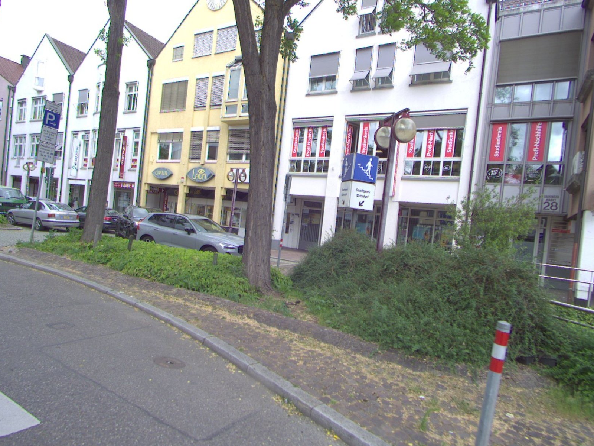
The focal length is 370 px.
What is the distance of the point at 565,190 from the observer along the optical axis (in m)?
14.6

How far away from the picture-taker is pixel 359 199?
10.2 meters

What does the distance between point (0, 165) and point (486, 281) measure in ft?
160

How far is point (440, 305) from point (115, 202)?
3240cm

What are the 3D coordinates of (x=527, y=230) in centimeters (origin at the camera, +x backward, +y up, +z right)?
(-1083, -22, 670)

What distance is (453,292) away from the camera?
5131 mm

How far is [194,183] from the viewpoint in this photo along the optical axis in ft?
78.1

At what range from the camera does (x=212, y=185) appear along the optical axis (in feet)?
75.6

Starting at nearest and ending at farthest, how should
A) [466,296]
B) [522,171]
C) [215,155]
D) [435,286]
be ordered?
1. [466,296]
2. [435,286]
3. [522,171]
4. [215,155]

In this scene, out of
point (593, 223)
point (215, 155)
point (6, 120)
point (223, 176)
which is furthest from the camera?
point (6, 120)

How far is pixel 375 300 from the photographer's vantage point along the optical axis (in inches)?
229

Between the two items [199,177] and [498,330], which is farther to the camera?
[199,177]

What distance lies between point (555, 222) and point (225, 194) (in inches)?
673

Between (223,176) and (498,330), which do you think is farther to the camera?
(223,176)

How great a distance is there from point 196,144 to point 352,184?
16667 millimetres

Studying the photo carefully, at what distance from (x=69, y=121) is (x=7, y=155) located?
45.5 feet

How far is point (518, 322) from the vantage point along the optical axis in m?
4.49

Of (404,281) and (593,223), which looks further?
(593,223)

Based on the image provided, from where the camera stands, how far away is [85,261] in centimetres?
821

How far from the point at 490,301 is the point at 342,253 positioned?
4.53 meters

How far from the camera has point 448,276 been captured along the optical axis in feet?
17.8

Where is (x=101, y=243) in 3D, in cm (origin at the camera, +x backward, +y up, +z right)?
(-979, -53, -531)

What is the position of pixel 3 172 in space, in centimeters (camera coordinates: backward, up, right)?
(-3896, 525, -3173)
